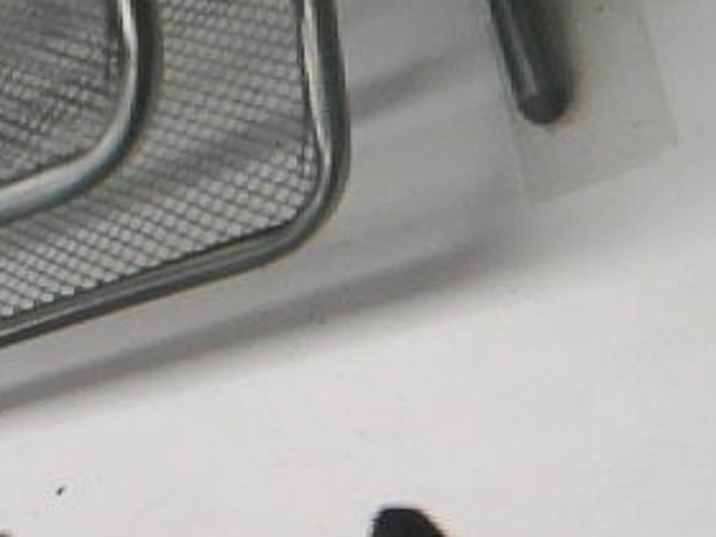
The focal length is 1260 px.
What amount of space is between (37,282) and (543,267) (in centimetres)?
11.0

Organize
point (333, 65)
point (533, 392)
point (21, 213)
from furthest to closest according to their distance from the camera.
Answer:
point (533, 392)
point (333, 65)
point (21, 213)

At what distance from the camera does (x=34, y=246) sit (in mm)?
289

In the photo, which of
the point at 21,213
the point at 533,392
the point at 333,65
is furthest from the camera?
the point at 533,392

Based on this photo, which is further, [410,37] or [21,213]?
[410,37]

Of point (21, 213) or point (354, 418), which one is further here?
point (354, 418)

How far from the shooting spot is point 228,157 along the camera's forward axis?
0.30m

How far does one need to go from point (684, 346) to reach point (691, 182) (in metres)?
0.03

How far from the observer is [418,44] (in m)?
0.28

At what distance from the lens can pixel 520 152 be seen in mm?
267

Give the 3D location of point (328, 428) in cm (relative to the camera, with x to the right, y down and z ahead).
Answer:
(-0.6, 3.5, 27.7)

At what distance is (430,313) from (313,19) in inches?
3.01

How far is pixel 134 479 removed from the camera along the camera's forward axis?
0.30 m

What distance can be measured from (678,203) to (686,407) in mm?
38

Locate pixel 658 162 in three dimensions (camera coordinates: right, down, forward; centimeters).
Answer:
(5.7, -2.0, 25.3)

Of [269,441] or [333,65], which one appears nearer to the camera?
[333,65]

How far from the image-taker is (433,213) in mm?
274

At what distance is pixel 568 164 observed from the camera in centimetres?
26.1

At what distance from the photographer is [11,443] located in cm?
32.0

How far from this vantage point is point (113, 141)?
0.600 ft

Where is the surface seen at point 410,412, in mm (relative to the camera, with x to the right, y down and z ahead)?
(11, 30, 268)

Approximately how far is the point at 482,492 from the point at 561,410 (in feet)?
0.07

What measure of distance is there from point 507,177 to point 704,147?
3.8 centimetres
